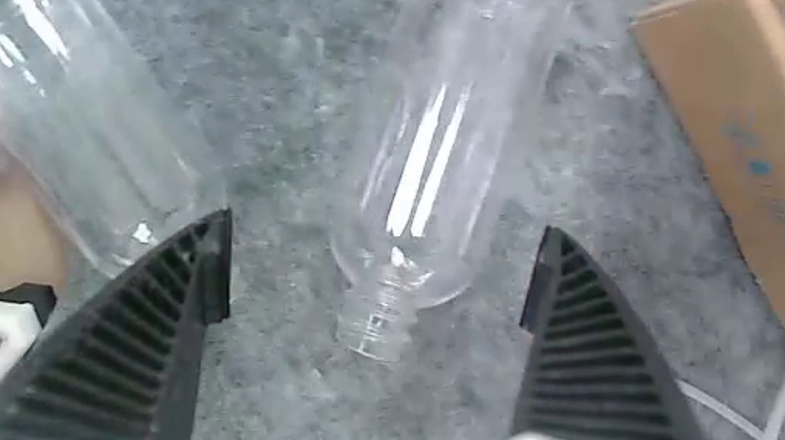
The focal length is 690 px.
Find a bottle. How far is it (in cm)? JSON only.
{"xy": [453, 98], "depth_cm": 21.6}
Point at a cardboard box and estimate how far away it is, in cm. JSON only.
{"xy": [719, 44], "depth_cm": 18.2}
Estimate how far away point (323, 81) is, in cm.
21.4
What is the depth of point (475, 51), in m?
0.218
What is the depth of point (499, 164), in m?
0.216
